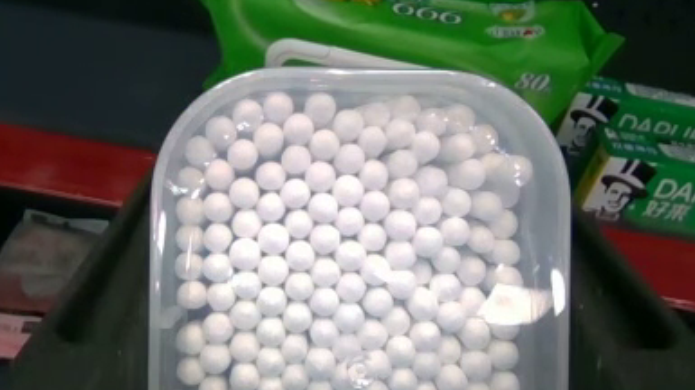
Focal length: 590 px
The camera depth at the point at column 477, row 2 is 31.9 cm.
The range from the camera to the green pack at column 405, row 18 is 29.1 cm.
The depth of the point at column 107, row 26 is 44.1 cm.
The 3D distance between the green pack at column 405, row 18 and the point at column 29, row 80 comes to 25.4 cm.
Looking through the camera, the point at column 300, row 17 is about 28.5 cm away.
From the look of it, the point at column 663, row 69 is 61.0 cm from the camera.
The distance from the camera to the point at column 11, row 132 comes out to 34.0 cm.
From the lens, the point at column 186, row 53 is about 43.0 cm away.
